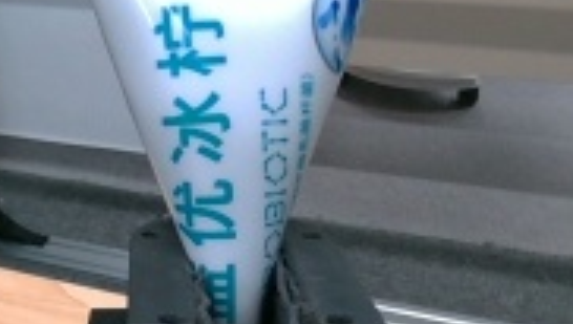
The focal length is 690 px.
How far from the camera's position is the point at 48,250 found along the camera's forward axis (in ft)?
4.54

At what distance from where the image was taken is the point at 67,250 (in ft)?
4.54

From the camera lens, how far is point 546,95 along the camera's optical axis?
6.318 feet

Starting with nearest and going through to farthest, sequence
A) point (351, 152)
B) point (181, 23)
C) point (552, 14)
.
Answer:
point (181, 23) → point (552, 14) → point (351, 152)

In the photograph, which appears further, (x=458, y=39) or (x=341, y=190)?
(x=341, y=190)

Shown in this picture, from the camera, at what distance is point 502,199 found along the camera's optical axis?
5.076 feet

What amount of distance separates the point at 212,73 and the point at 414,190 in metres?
1.52

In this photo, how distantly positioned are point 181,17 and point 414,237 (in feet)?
4.57

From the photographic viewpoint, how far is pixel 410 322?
121.9 cm

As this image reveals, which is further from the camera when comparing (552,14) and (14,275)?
(552,14)

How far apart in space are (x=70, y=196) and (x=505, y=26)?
3.121 feet

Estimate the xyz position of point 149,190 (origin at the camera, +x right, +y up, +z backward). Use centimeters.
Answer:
(-31.6, -6.5, -155.1)

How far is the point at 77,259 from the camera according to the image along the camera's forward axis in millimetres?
1362

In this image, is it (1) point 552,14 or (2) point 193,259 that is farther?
(1) point 552,14

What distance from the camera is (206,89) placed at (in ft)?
0.26

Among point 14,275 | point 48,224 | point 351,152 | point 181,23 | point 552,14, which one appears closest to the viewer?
point 181,23

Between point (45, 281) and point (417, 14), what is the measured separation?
997mm

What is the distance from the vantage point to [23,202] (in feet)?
4.94

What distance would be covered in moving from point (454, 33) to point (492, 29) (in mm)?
61

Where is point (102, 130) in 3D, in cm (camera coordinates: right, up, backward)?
(-42.3, 7.3, -153.8)

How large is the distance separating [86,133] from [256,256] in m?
1.54

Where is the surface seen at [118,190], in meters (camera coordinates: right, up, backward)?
(-0.394, -0.065, -1.562)

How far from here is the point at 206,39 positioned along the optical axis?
0.252ft
